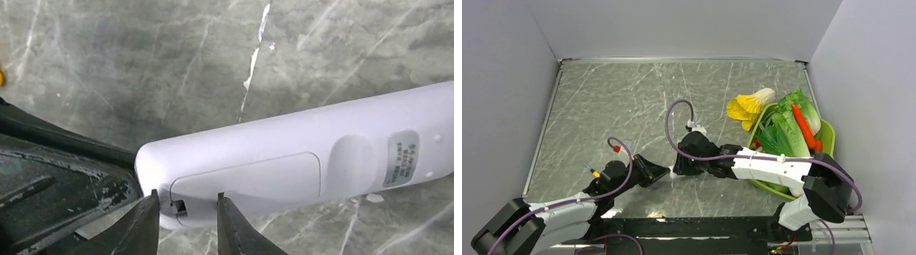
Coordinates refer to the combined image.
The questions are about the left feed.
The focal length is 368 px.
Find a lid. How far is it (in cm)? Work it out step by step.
Position in the image: (244, 182)
Opposite edges: (179, 203), (319, 175)
Span in the image = sqrt((319 - 179)^2 + (203 - 175)^2) = 143 px
Physical span: about 5.7 cm
Distance = focal length * physical span / span in the image = 368 * 5.7 / 143 = 14.7 cm
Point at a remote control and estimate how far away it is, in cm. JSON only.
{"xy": [304, 161], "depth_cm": 14.5}
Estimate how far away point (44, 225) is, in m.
0.156
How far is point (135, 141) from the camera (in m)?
0.261
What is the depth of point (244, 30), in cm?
20.1
